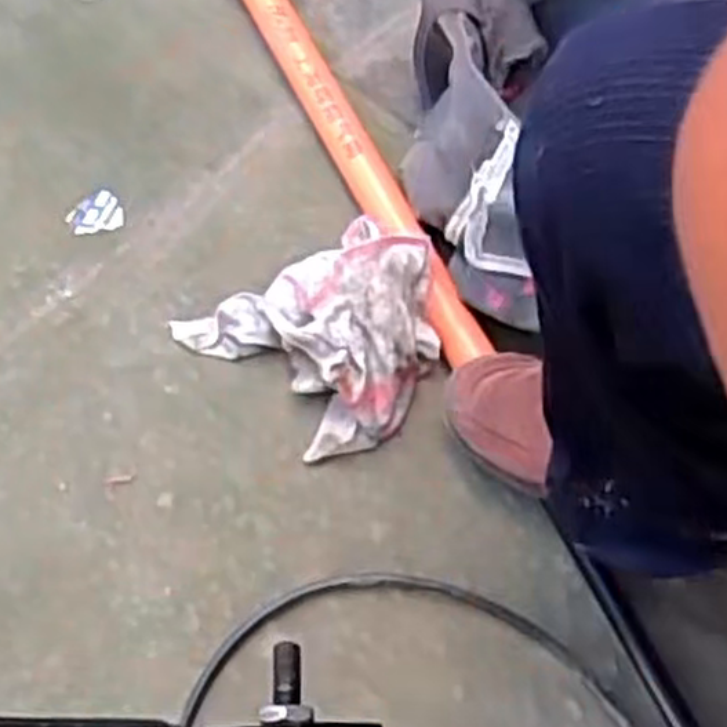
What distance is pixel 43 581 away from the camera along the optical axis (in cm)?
72.9

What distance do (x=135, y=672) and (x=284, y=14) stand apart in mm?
563

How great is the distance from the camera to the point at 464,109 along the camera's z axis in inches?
28.27

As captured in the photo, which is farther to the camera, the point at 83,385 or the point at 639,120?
the point at 83,385

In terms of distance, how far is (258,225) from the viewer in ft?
2.782

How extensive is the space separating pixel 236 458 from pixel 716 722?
1.172 feet

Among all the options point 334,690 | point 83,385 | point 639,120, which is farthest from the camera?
point 83,385

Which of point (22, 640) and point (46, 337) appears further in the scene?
point (46, 337)

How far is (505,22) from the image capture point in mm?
786

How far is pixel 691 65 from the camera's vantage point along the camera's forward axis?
0.360 metres

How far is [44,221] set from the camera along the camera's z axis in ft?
2.710

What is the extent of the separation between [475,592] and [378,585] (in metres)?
0.067

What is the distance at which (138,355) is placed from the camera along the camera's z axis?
0.796 m

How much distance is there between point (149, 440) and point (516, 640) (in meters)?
0.291

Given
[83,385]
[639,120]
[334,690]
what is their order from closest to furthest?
[639,120], [334,690], [83,385]

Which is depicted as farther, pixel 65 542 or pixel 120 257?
pixel 120 257

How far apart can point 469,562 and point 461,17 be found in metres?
0.382

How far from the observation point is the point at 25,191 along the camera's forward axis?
2.734 ft

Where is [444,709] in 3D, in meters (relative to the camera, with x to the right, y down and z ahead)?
(0.052, 0.223, 0.722)

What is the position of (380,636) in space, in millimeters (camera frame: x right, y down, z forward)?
(10, 179, 727)

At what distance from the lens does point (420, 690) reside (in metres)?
0.723

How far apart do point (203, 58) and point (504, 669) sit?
1.870 ft

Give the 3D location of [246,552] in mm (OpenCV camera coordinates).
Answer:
(-82, 129, 743)
